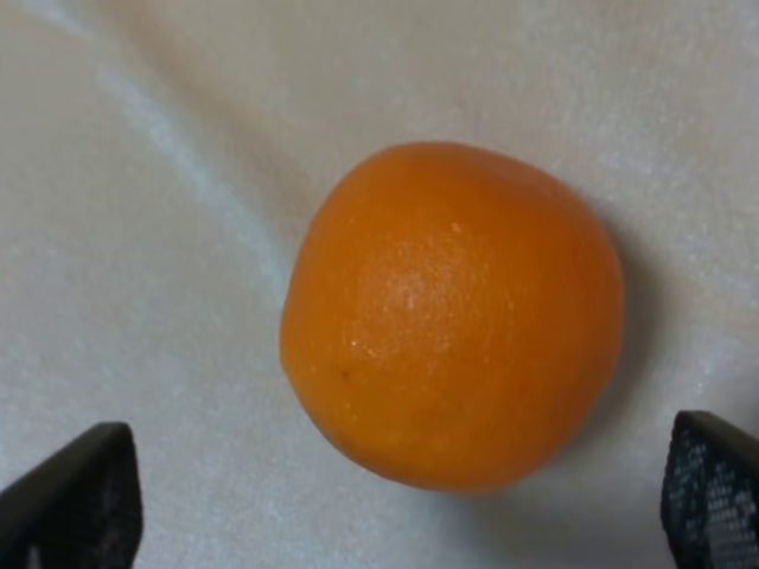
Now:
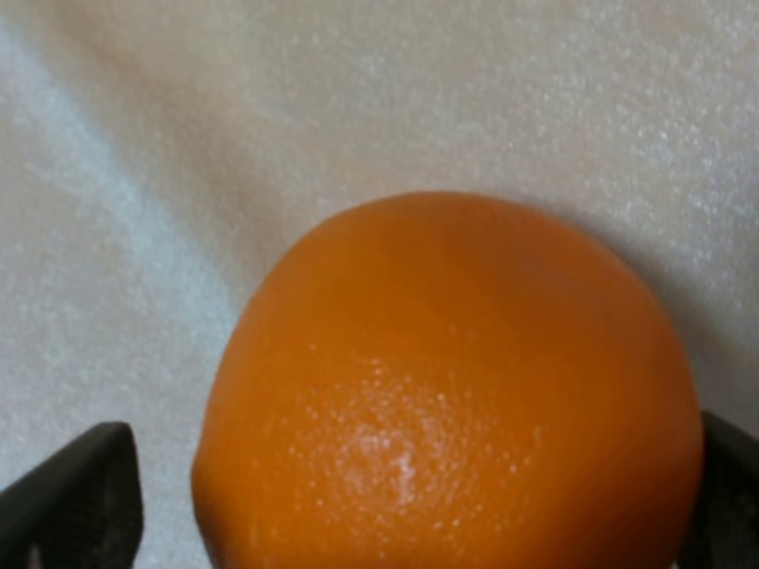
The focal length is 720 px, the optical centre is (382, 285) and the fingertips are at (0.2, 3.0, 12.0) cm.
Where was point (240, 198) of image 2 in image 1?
[277, 177]
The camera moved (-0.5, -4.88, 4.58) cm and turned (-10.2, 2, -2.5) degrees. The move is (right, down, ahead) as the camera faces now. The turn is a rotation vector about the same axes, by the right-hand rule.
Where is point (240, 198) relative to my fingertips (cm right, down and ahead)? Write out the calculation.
In image 1: (277, 177)
Lens distortion: small
Corrected for the turn = (277, 177) rotated by (10.2, -2, 2.5) degrees = (254, 34)
Disparity in y = 34 - 198 = -164 px
Pixels from centre = 34 - 285 = -251 px
Depth = (focal length * move down - pixels from centre * move ahead) / disparity = (720 * (-4.88) - (-251) * 4.58) / (-164) = (-3513.6 - (-1149.58)) / (-164) = -2364.02 / (-164) = 14.4 cm
Right of the camera = (x - centre x) * depth / focal length = (240 - 382) * 14.4 / 720 = -2.8 cm
Down from the camera = (y - centre y) * depth / focal length = (198 - 285) * 14.4 / 720 = -1.7 cm
From the fingertips = (right, down, depth) - fingertips = (-2.8, -1.7, 14.4) - (0.2, 3.0, 12.0) = (-3.0, -4.7, 2.4) cm
Between the fingers? no
